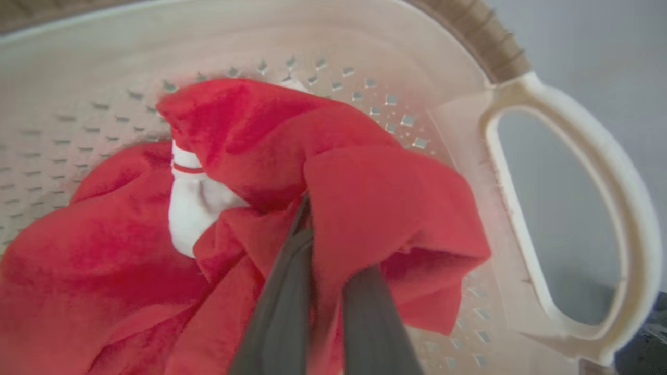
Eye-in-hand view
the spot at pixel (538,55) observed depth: 29.3 cm
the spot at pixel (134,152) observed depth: 14.8 cm
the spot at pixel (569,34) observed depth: 30.6 cm
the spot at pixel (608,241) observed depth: 32.9 cm
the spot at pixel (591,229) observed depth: 32.0 cm
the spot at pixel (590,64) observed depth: 31.5 cm
